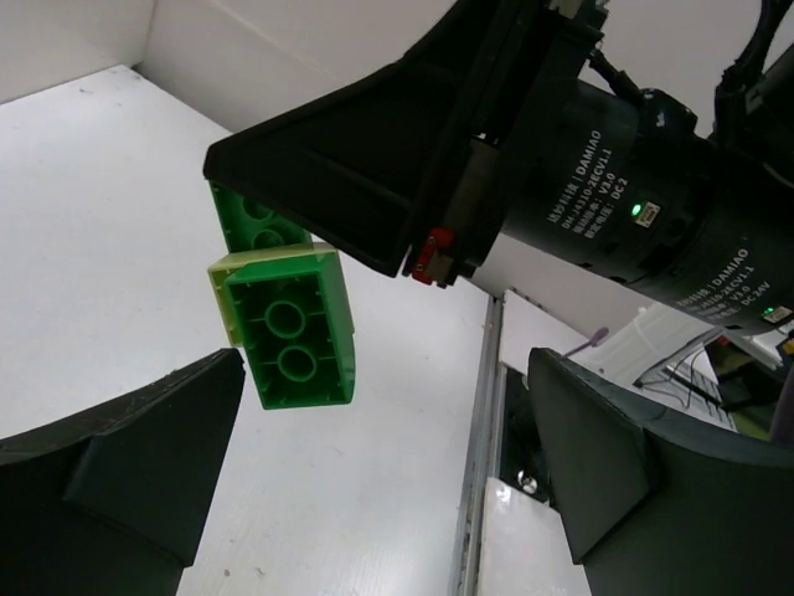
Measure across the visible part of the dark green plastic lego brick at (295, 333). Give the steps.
Physical span ≈ 5.0 cm
Edges: (280, 260), (310, 404)
Span in pixels = √((310 - 280)² + (404 - 260)²) = 147 px
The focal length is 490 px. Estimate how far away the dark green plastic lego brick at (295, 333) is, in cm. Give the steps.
Depth = focal length · physical span / span in pixels = 490 · 5.0 / 147 = 16.7 cm
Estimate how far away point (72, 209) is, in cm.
53.3
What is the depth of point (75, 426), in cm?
8.9
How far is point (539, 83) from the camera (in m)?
0.129
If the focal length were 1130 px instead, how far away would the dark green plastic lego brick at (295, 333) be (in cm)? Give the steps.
Depth = focal length · physical span / span in pixels = 1130 · 5.0 / 147 = 38.4 cm
